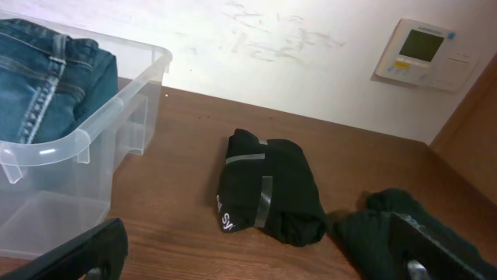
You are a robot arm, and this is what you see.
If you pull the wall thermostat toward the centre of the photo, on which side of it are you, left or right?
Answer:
left
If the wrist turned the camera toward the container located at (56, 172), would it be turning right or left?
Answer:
left
